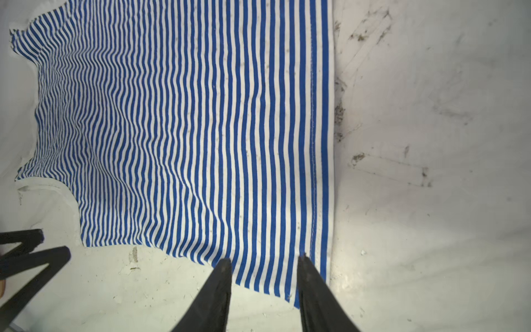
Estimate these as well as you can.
Q1. Is the gripper currently to the right of the striped cloth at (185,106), so that it must move left? (yes/no)
A1. Yes

Q2. in the cam frame, jaws up or down toward the striped cloth
A2. up

Q3. Along the approach direction, how far must the gripper still advance to reach the striped cloth? Use millimeters. Number only.
A3. 151

